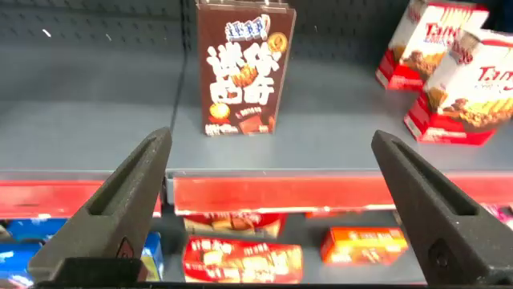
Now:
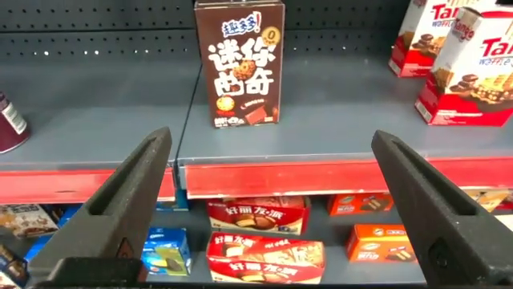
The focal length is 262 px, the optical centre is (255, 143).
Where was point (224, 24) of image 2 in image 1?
[228, 24]
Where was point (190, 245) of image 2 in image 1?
[163, 250]
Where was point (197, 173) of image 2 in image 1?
[187, 187]
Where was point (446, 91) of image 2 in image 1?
[439, 111]
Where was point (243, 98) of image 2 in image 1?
[239, 106]
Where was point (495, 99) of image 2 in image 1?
[479, 121]
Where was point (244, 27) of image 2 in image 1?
[249, 30]
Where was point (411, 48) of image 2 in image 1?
[401, 62]
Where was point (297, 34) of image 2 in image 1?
hidden
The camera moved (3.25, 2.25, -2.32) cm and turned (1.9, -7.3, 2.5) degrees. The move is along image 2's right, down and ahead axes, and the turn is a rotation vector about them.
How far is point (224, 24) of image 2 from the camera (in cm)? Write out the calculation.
Match in image 1: (228, 24)
Lens distortion: small
With the camera's turn undone = (228, 24) rotated by (-1.9, 7.3, -2.5) degrees = (257, 36)
Shift in x = 257 - 224 = 33 px
Pixels from centre = 257 - 255 = 2 px
Depth = (focal length × move right - pixels from centre × move ahead) / shift = (262 × 3.25 - 2 × (-2.32)) / 33 = (851.5 - (-4.64)) / 33 = 856.14 / 33 = 25.9 cm
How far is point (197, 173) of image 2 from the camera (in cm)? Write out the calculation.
Match in image 1: (187, 187)
Lens distortion: small
With the camera's turn undone = (187, 187) rotated by (-1.9, 7.3, -2.5) degrees = (223, 197)
Shift in x = 223 - 197 = 26 px
Pixels from centre = 223 - 255 = -32 px
Depth = (focal length × move right - pixels from centre × move ahead) / shift = (262 × 3.25 - (-32) × (-2.32)) / 26 = (851.5 - 74.24) / 26 = 777.26 / 26 = 29.9 cm
